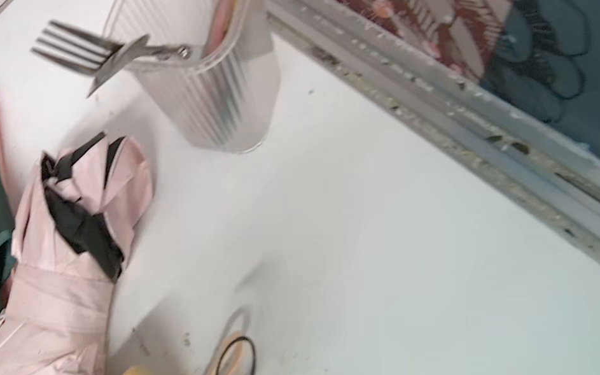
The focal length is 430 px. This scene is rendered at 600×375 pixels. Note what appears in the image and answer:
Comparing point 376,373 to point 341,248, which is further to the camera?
point 341,248

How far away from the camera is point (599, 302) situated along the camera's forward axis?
0.26 meters

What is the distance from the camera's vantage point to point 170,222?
29.9 centimetres

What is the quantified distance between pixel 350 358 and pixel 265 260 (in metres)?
0.07

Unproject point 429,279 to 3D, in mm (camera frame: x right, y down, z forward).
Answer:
(68, 47, 274)

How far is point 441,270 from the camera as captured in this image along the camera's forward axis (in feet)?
0.90

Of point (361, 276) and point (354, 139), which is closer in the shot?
point (361, 276)

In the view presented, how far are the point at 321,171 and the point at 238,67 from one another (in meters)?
0.09

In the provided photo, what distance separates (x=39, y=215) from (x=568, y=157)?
34.5cm

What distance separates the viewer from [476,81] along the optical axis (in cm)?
36.0

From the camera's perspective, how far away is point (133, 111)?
33.3cm

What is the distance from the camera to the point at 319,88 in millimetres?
320

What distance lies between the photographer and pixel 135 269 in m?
0.29

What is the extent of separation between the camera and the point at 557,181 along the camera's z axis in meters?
0.31

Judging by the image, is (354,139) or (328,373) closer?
(328,373)

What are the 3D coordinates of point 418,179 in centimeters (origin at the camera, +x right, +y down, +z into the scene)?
(6.7, -0.6, 29.2)

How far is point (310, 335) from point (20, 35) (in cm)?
38.6
